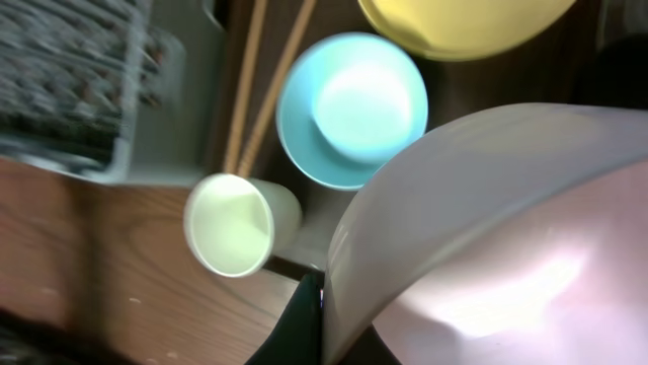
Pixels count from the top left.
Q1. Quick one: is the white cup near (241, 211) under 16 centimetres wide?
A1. yes

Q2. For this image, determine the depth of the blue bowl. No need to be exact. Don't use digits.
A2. twenty-seven centimetres

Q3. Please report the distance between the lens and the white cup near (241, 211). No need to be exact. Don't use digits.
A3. thirty-one centimetres

